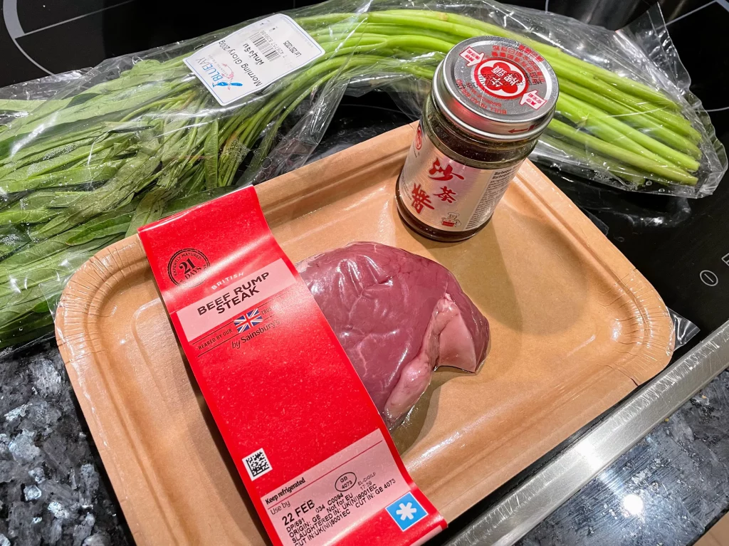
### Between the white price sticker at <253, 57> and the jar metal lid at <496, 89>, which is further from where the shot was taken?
That's the white price sticker.

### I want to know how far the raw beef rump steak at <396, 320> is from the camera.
Maybe 31.8 cm.

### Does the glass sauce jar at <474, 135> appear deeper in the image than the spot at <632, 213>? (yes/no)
no

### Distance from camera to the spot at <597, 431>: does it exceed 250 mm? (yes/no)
yes

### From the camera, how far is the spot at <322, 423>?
29.4 cm from the camera.

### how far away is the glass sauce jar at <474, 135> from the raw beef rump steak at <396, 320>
I'd say 9.6 cm.

